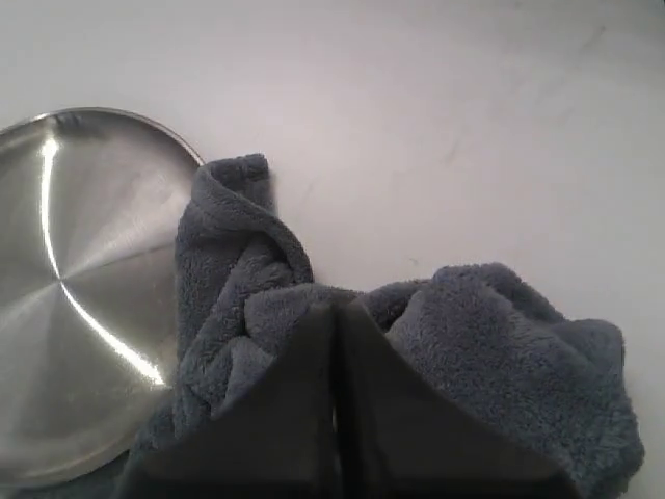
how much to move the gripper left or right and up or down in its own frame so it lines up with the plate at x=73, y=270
Left: 18.3 cm, then down: 8.5 cm.
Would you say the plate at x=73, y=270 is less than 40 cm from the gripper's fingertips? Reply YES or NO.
YES.
